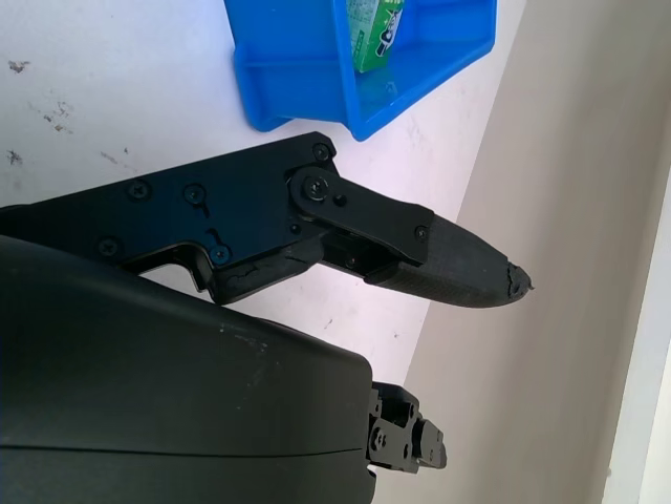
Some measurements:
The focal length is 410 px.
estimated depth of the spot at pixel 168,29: 18.0 cm.
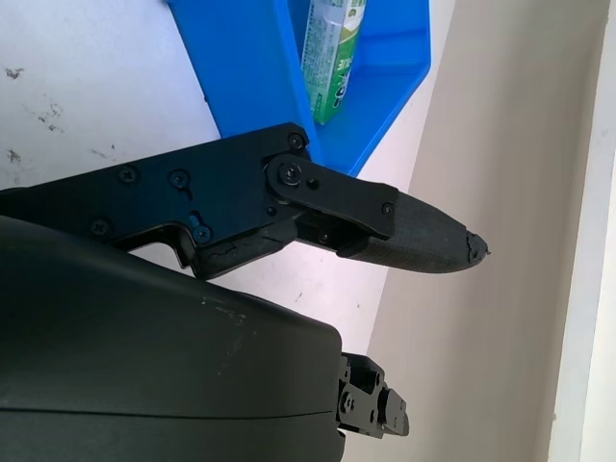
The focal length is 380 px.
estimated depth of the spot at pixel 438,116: 56.3 cm.
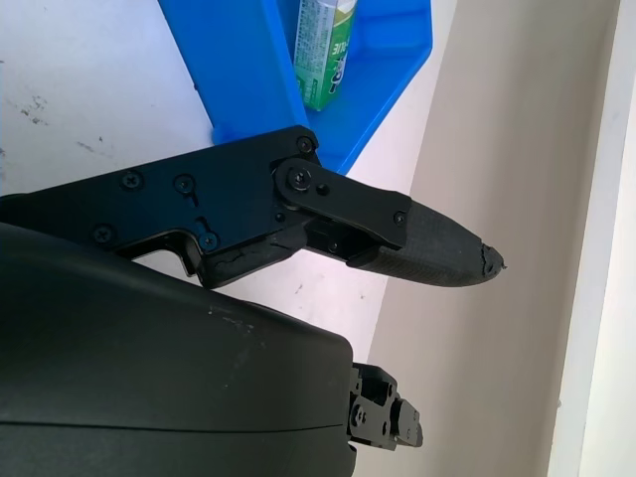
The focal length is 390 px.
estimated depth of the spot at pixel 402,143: 50.1 cm.
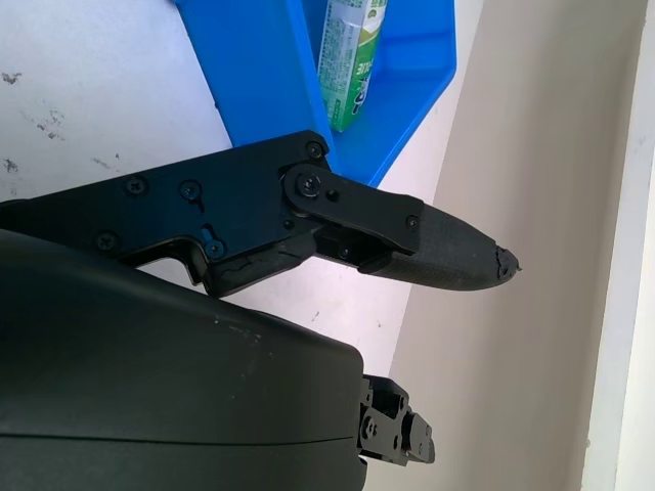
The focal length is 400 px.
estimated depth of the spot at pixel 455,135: 56.4 cm.
